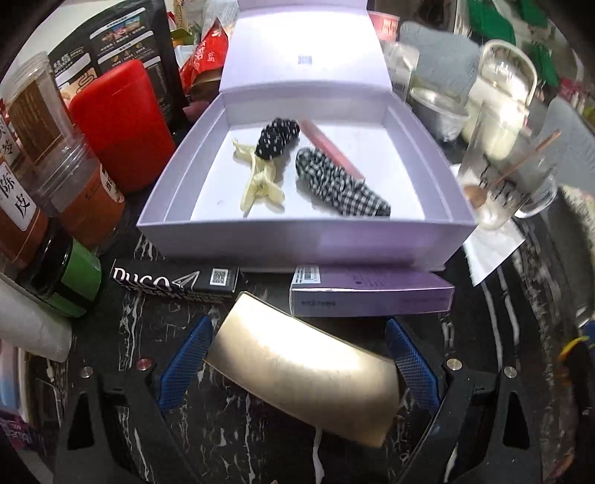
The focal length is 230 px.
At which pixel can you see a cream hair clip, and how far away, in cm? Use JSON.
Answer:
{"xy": [259, 182], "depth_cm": 18.3}

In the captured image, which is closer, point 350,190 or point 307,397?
point 307,397

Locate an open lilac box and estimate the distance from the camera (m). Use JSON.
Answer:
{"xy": [305, 242], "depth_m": 0.131}

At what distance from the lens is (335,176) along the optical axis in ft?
0.58

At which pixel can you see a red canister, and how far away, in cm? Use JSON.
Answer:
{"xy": [119, 123], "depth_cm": 15.0}

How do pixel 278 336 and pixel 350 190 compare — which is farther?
pixel 350 190

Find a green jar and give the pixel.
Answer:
(63,277)

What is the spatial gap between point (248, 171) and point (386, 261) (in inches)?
6.17

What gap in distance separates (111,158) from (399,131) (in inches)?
12.66

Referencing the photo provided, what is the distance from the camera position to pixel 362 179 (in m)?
0.19

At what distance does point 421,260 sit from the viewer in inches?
5.69

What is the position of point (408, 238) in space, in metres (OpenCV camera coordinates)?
(0.067, -0.008, 0.123)

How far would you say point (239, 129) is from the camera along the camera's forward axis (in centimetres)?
26.5

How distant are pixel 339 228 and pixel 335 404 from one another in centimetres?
8.8

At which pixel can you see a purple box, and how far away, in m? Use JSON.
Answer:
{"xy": [372, 296], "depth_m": 0.105}

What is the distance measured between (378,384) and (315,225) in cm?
8.6

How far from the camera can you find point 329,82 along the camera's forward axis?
0.22m

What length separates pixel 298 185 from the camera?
0.20m

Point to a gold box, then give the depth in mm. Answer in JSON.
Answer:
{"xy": [309, 376], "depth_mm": 94}

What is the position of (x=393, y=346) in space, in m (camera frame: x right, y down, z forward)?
(0.047, 0.045, 0.096)

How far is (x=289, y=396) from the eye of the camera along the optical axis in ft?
0.29

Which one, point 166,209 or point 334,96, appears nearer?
point 166,209

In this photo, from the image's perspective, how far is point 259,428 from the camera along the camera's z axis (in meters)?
0.11
